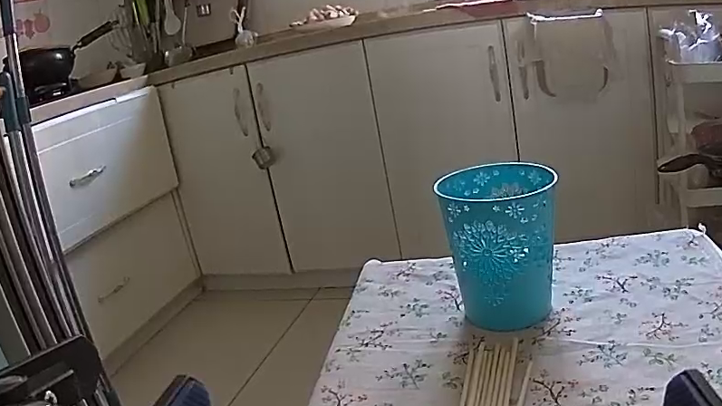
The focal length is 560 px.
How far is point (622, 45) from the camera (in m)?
1.304
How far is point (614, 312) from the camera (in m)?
0.607
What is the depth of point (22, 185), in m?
0.634
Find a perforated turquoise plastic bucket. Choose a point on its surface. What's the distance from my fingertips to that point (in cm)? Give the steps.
Where the fingertips would meet: at (442, 379), depth ~ 12.9 cm
Perforated turquoise plastic bucket: at (500, 205), depth ~ 54.7 cm
Forward = object depth - fingertip depth = 54.7 - 12.9 = 41.8 cm
Right of the fingertips ~ 6.0 cm
Down from the fingertips ~ -5.7 cm
Distance = sqrt(forward**2 + right**2 + down**2) = sqrt(41.8**2 + 6.0**2 + (-5.7)**2) = 42.6 cm
